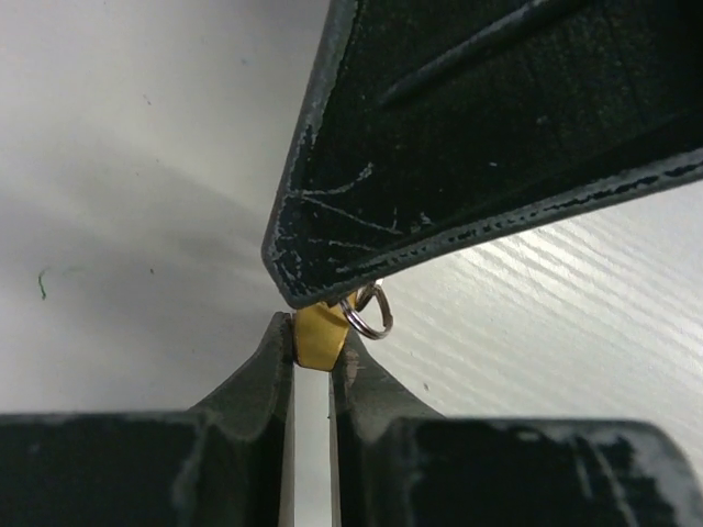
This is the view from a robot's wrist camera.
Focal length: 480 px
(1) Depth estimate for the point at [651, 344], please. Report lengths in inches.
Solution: about 6.7 in
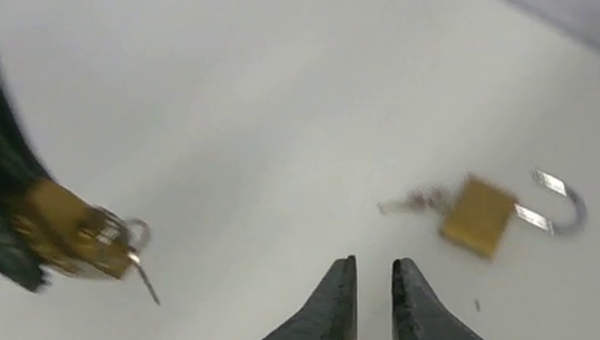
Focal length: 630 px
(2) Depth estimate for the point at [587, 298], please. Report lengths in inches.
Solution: about 19.3 in
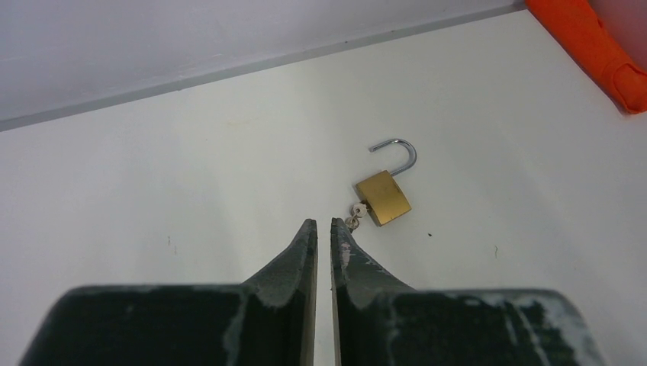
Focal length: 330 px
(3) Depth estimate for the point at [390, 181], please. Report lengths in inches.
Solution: about 18.0 in
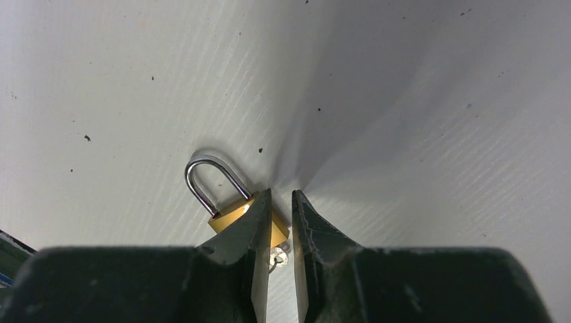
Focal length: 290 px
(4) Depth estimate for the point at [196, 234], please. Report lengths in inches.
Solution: about 7.4 in
